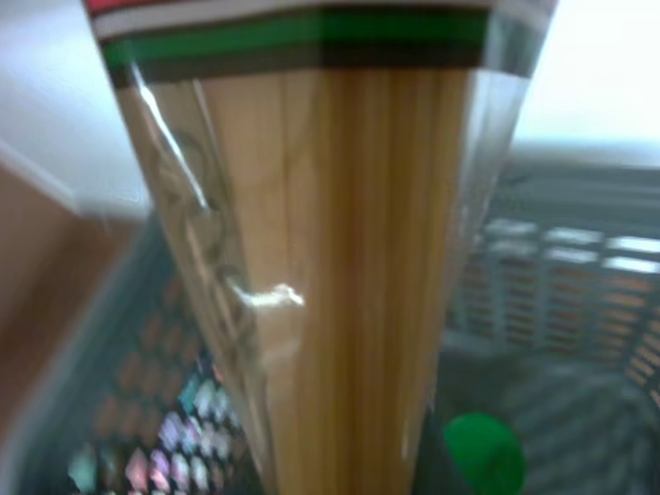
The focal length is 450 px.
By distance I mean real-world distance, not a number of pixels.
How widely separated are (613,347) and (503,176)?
0.697 feet

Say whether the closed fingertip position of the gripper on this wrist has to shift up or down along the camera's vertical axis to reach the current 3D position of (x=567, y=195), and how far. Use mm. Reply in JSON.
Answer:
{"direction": "up", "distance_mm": 66}

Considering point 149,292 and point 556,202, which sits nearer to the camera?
point 556,202

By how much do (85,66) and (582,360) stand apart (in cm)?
58.8

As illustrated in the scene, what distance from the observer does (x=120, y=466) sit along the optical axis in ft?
1.159

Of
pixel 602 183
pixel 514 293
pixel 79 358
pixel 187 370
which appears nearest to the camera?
pixel 602 183

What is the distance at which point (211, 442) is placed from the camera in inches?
17.18

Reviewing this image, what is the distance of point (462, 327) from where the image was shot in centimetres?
46.2

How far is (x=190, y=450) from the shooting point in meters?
0.415

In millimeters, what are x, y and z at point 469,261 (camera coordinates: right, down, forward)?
(113, 12, 356)

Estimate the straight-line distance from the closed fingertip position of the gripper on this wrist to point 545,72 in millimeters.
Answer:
279

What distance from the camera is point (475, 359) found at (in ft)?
1.468

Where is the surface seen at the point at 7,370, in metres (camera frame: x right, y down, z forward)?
(-0.545, 0.208, 0.779)

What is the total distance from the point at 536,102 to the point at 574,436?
0.948 feet

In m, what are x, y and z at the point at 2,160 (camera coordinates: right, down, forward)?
(-0.591, -0.158, 0.831)

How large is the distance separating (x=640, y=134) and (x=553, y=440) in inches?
10.55

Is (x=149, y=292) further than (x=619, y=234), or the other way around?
(x=149, y=292)

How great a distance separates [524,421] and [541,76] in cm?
30.1

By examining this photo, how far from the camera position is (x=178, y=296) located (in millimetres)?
411

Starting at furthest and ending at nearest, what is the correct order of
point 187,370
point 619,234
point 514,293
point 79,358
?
point 187,370 → point 514,293 → point 79,358 → point 619,234

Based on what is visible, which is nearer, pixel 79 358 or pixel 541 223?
pixel 541 223

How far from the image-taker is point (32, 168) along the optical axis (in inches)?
33.55

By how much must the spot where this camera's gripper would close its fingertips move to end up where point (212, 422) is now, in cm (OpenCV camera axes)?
(-11.9, 13.6, 34.4)

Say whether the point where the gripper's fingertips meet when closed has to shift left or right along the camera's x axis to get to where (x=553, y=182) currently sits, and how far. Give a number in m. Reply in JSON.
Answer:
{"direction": "right", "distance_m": 0.129}

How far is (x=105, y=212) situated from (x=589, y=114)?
864 mm

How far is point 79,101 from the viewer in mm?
561

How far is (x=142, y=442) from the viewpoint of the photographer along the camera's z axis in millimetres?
372
